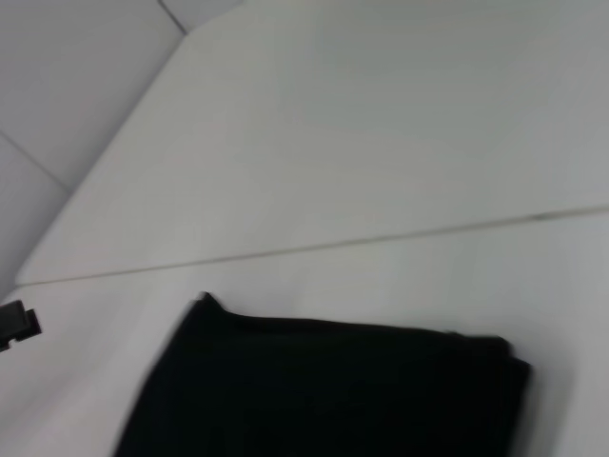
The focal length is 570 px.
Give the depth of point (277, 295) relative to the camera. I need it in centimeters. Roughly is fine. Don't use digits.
Forty-five centimetres.
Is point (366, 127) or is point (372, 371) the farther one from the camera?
Point (366, 127).
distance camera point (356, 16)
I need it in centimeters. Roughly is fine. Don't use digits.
Seventy centimetres.
